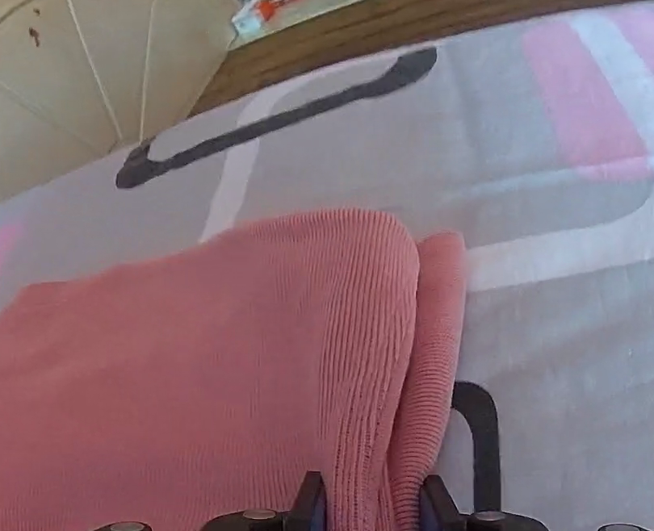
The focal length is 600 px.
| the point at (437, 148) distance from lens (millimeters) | 300 |
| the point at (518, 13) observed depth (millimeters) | 1233 |
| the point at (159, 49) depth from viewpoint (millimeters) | 1544 |
